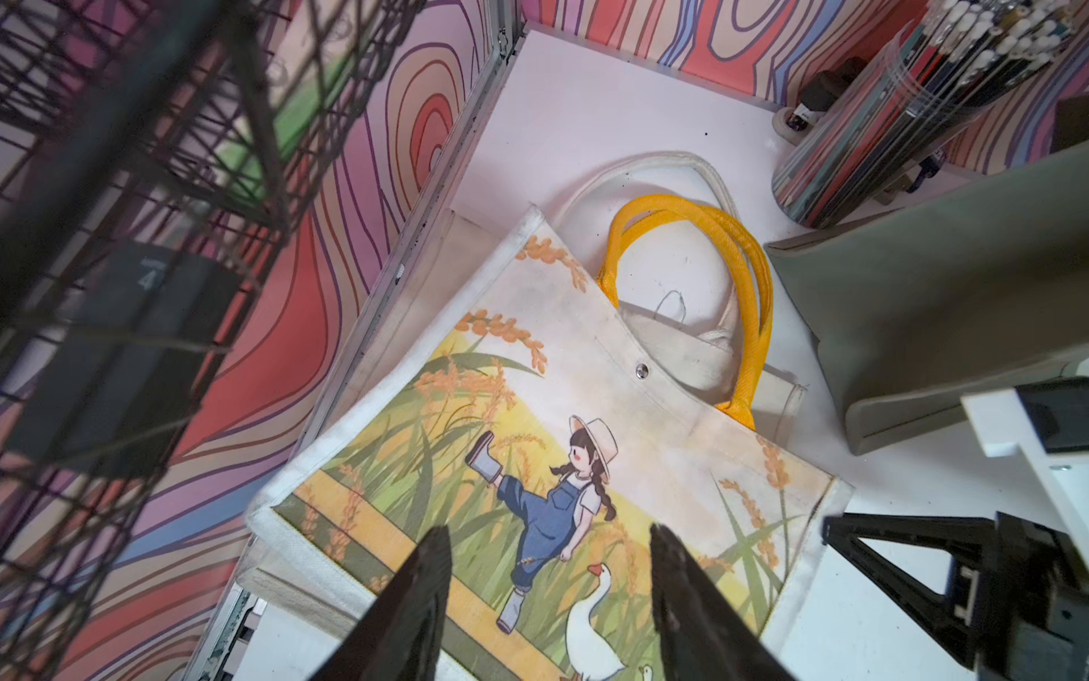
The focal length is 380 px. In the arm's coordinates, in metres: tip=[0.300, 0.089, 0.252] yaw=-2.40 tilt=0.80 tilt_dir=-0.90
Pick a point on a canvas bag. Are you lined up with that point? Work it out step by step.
Canvas bag: at (523, 365)
Spot straight below the gripper: (528, 499)
Error right in the picture ≈ -0.005 m
Error up in the picture ≈ 0.092 m
Picture right, in the arm's axes = (cos(yaw), sin(yaw)) = (cos(-2.40), sin(-2.40)) = (-0.737, -0.675)
Picture up, in the arm's axes = (-sin(yaw), cos(yaw)) = (0.675, -0.737)
Move = error right * picture right + error up * picture up = -0.005 * (-0.737, -0.675) + 0.092 * (0.675, -0.737) = (0.066, -0.064) m
Goal = tip + move = (0.300, 0.089) + (0.066, -0.064) = (0.366, 0.025) m
Distance to move = sqrt(0.066^2 + (-0.064)^2) = 0.092 m
Lined up (within 0.02 m)? 0.092 >= 0.02, so no
